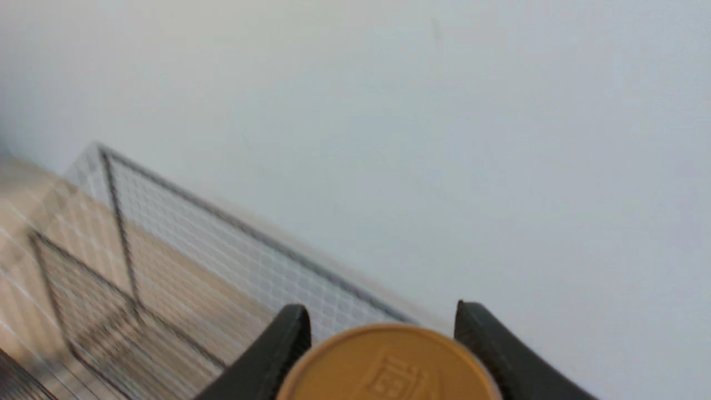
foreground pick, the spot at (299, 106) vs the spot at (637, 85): The spot at (637, 85).
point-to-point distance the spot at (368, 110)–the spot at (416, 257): 15.1 cm.
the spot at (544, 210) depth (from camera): 39.3 cm.
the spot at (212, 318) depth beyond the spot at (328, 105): 20.0 cm.
